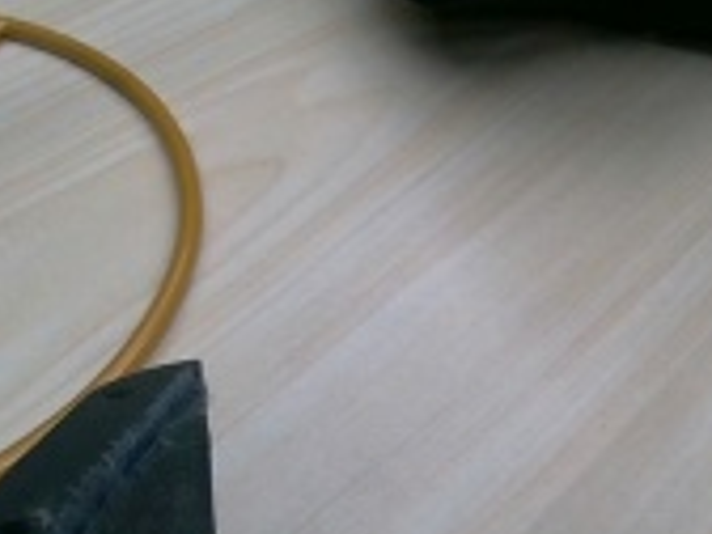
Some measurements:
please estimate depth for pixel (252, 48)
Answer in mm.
That's 263 millimetres.

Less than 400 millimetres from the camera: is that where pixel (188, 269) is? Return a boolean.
True

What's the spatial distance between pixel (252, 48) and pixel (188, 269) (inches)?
Looks like 3 inches.

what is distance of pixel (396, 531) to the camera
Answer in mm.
About 165 millimetres.

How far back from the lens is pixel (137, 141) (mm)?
Roughly 234 millimetres.

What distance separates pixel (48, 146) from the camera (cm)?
Approximately 23 centimetres.

